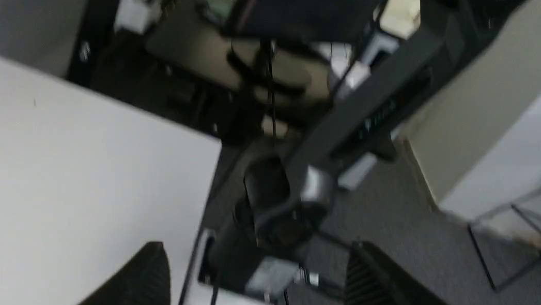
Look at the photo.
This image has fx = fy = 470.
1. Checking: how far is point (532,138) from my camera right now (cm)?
~206.1 cm
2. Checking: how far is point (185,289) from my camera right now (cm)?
~51.0 cm
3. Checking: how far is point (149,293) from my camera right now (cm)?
~9.5 cm
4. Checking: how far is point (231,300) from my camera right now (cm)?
~49.9 cm
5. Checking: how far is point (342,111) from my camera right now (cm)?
~42.7 cm
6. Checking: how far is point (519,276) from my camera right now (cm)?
~220.6 cm
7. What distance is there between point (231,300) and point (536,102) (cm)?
~187.3 cm
